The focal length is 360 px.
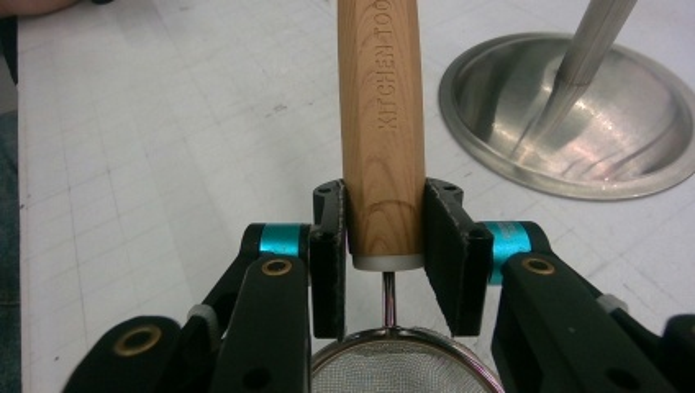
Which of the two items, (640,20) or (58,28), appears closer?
(640,20)

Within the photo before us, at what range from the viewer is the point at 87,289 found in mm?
171

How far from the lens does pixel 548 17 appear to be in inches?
10.85

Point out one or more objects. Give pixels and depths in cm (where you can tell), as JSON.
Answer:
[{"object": "round mesh bowl", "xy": [395, 370]}, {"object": "handle", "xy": [382, 107], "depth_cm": 9.7}]

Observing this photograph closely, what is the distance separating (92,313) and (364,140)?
0.511ft

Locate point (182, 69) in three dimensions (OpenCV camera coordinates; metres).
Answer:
(-0.128, -0.100, 0.276)

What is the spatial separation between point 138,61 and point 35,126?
0.290ft

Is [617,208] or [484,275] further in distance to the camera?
[617,208]

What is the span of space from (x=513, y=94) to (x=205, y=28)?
0.853 ft

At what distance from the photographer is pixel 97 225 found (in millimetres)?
193

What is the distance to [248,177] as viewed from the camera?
20.5 cm

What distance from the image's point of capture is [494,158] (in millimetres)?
194

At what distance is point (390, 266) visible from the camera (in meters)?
0.096

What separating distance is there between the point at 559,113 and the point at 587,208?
0.061 meters

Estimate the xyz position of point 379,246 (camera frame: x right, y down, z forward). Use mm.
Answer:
(9, 13, 97)

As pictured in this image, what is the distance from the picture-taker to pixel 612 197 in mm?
173

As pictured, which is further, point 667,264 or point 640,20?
point 640,20

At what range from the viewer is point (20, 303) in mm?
177
